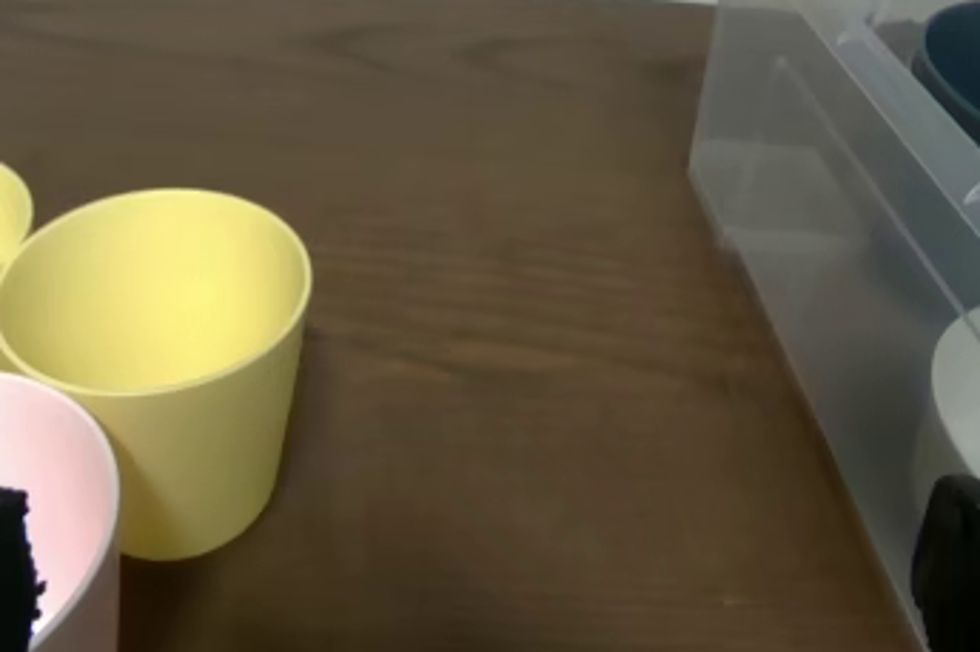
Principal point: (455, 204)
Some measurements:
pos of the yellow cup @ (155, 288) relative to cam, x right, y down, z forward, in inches -3.5, 1.0, 10.8
